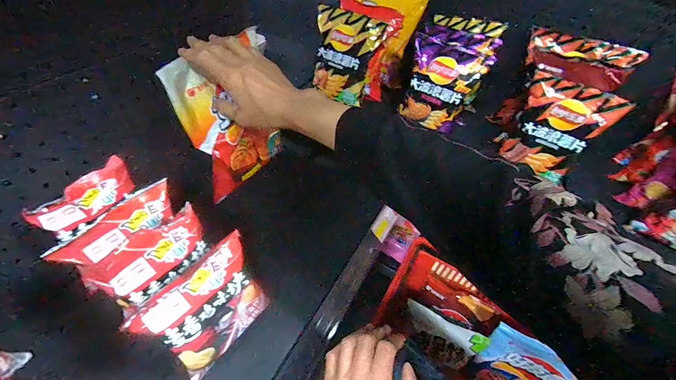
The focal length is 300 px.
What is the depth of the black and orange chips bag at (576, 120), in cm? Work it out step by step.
Endpoints: (534, 72), (622, 118)
Real size ≈ 20.0 cm
Size in pixels = √((622 − 534)² + (118 − 72)²) = 99 px
Depth = focal length × real size / size in pixels = 300 × 20.0 / 99 = 60.6 cm
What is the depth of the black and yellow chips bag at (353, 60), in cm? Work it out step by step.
Endpoints: (365, 15), (337, 101)
Real size ≈ 21.9 cm
Size in pixels = √((365 − 337)² + (101 − 15)²) = 90 px
Depth = focal length × real size / size in pixels = 300 × 21.9 / 90 = 73.0 cm
